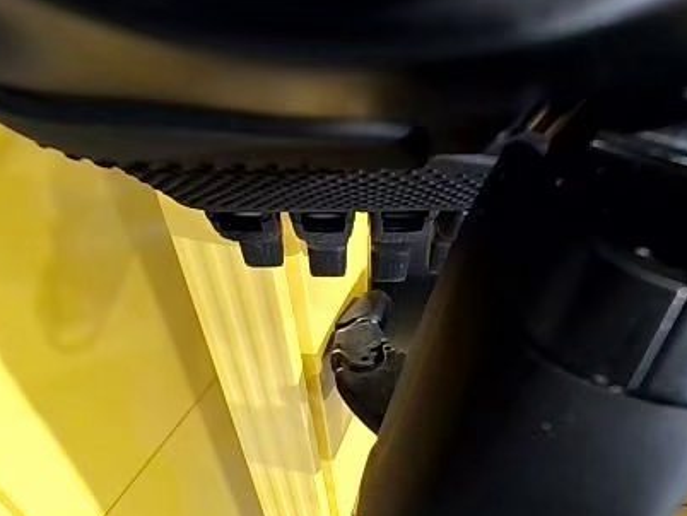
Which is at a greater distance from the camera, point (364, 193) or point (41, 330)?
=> point (41, 330)
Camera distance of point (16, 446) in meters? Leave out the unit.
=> 0.577
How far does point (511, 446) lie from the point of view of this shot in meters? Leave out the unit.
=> 0.064
